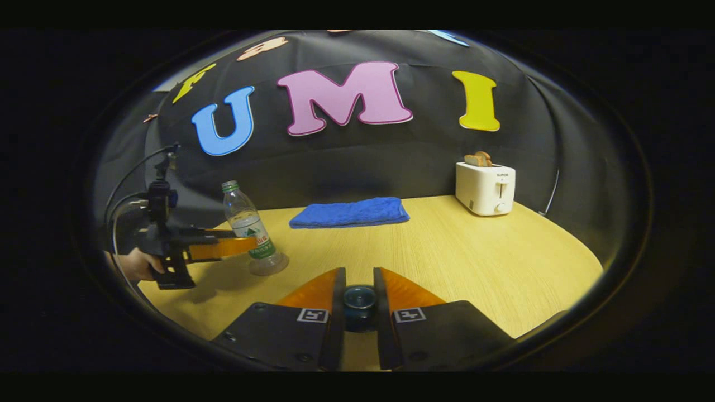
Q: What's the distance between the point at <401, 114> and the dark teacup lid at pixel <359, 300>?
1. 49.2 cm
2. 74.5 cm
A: 1.
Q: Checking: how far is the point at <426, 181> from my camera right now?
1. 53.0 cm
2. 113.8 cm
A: 1.
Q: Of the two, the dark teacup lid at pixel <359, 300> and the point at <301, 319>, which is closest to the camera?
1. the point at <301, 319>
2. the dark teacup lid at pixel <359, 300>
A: 1.
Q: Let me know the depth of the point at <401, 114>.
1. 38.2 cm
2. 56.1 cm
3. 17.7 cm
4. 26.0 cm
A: 1.
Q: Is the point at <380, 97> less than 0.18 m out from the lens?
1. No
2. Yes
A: 1.
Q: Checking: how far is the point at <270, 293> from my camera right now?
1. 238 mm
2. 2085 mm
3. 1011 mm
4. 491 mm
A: 1.
